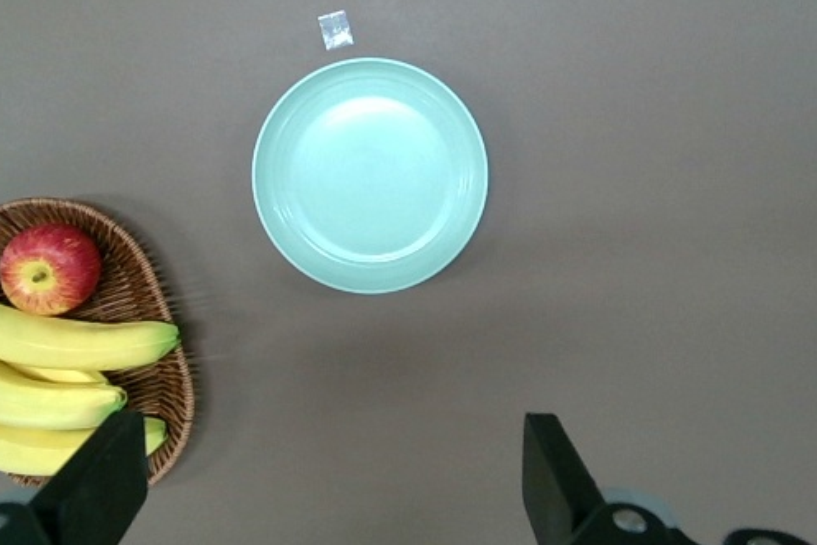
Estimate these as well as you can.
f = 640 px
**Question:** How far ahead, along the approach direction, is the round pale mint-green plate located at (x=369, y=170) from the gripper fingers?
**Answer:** 0.388 metres.

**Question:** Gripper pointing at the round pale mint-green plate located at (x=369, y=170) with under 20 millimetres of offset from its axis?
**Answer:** No.

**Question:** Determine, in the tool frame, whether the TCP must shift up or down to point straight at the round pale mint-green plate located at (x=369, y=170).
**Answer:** Up.

